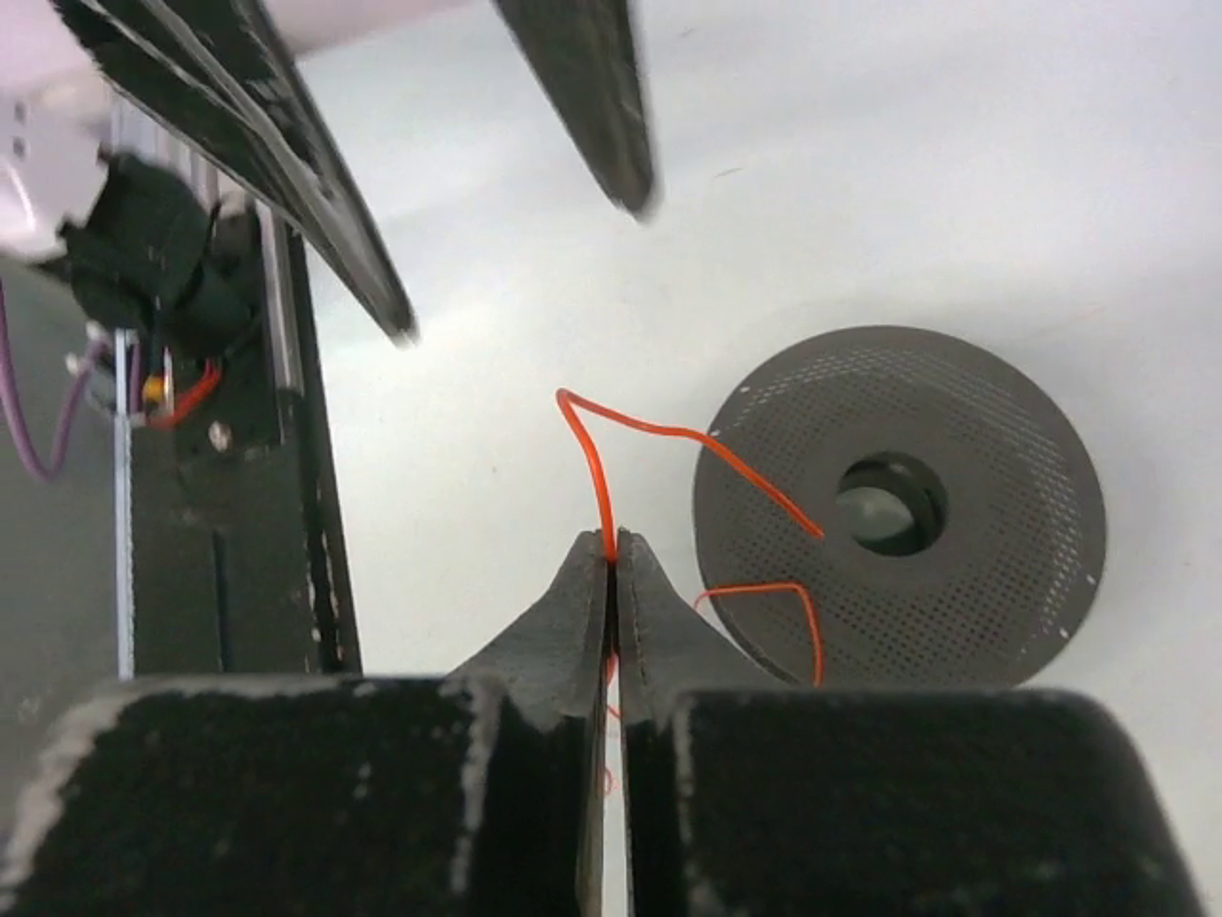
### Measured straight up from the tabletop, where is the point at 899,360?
0.06 meters.

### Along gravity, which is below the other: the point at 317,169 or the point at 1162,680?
The point at 1162,680.

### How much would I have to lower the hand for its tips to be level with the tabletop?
0.29 meters.

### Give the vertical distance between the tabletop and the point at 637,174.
0.32 meters.

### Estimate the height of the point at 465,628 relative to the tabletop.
0.00 meters.

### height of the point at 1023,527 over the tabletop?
0.06 meters.

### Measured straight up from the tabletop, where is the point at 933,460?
0.06 meters.

